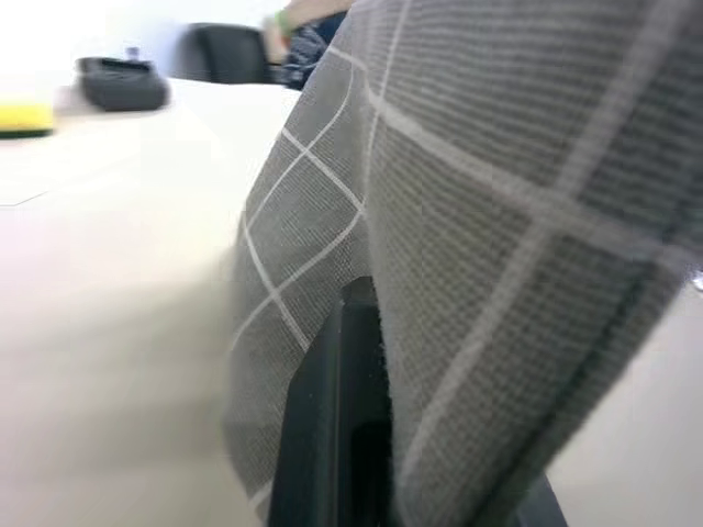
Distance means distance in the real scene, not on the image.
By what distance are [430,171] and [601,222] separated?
24mm

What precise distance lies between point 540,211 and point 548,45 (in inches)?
0.84

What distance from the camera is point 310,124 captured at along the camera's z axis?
0.12m

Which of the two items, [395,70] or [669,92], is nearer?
[669,92]

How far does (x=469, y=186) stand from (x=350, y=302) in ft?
0.09

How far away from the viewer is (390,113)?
7.3cm

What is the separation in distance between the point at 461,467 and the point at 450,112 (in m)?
0.05

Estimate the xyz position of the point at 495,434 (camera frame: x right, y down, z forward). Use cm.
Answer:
(1.9, 2.3, 5.7)

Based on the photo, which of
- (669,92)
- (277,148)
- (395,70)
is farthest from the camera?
(277,148)

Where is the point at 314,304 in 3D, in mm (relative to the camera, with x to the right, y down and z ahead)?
(-8, 9, 99)

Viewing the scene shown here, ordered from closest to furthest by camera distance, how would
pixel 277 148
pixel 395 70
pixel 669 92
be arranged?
pixel 669 92 → pixel 395 70 → pixel 277 148

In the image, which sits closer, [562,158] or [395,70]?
[562,158]

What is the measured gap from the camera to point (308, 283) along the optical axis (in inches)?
4.03

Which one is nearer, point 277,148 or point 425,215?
point 425,215

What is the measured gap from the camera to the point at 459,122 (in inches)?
2.38

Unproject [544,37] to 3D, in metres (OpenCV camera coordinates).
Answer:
(0.025, -0.029, 0.055)

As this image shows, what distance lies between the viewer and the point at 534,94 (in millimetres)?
55

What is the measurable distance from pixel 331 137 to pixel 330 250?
1.24 inches

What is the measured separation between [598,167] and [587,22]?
17 millimetres

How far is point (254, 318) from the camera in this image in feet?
0.39

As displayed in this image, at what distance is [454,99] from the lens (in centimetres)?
6.2

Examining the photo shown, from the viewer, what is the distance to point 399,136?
69 millimetres

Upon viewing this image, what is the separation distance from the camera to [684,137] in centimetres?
4.3
